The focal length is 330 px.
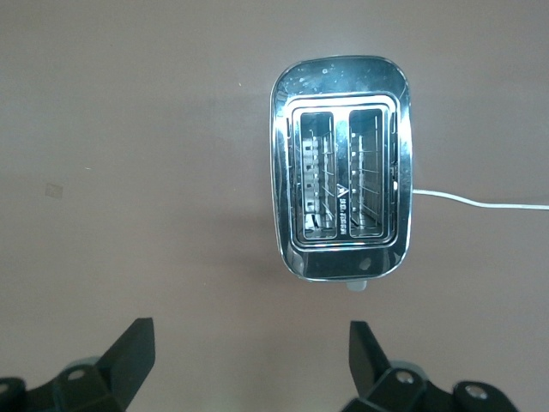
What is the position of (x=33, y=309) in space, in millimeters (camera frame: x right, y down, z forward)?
(-439, 184, 592)

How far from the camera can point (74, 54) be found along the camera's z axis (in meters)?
0.527

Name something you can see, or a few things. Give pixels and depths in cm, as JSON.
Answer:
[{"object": "toaster", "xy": [343, 206], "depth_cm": 36.7}]

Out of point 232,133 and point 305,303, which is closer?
point 232,133

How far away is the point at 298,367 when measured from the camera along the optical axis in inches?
23.52

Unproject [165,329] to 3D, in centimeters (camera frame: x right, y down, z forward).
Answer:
(-19.8, 21.8, 59.2)

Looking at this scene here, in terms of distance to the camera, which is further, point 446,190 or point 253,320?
point 253,320

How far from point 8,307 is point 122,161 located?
0.346 meters

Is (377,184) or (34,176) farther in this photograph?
(34,176)

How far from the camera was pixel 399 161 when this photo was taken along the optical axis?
1.177 feet

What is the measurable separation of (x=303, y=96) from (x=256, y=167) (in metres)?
0.210

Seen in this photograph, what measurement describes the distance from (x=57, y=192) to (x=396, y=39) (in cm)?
60.6

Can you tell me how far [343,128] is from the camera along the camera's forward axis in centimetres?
35.7

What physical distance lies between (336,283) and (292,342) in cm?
13.5

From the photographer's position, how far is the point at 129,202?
55.9 cm

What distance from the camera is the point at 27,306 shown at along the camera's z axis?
1.942 feet

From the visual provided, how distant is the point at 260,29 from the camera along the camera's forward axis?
0.513 metres

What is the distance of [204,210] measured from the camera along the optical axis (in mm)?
558
